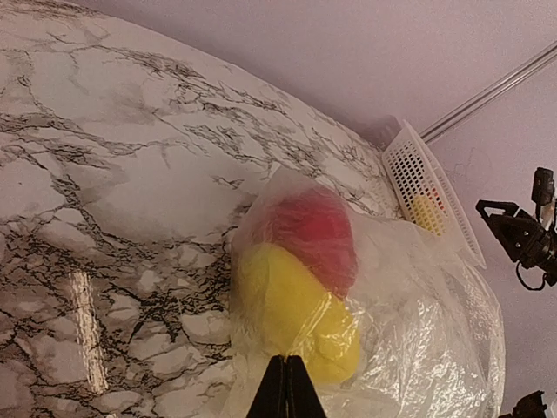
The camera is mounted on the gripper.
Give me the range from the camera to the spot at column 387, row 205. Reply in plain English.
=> The depth is 54.0 centimetres.
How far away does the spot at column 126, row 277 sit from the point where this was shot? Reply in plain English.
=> Approximately 15.0 centimetres.
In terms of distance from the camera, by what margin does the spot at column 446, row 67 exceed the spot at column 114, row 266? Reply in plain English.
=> Something like 38.6 centimetres.
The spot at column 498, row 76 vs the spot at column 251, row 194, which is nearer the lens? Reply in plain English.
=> The nearer one is the spot at column 251, row 194.
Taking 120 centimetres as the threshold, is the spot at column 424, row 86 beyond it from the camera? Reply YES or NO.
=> NO
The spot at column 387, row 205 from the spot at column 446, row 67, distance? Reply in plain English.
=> My estimate is 35.4 centimetres.
